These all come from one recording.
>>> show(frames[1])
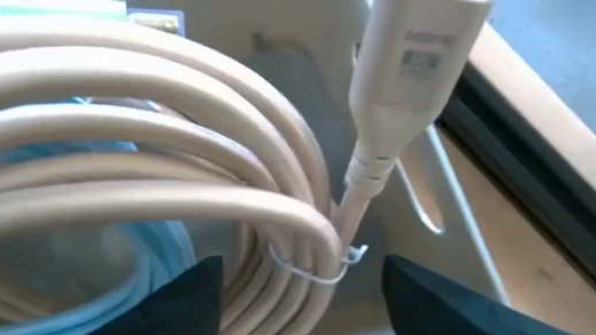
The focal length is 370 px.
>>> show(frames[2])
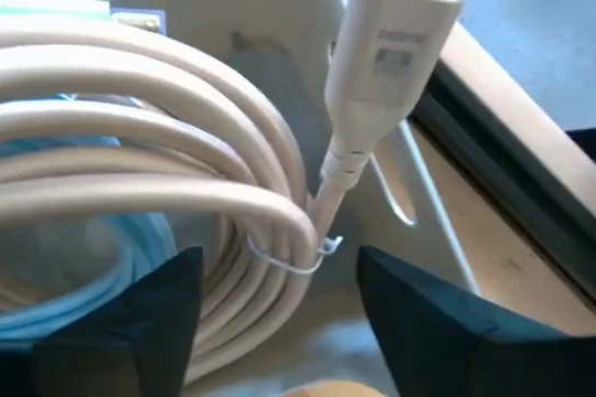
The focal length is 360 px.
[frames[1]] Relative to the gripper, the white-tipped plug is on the right.
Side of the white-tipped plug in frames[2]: right.
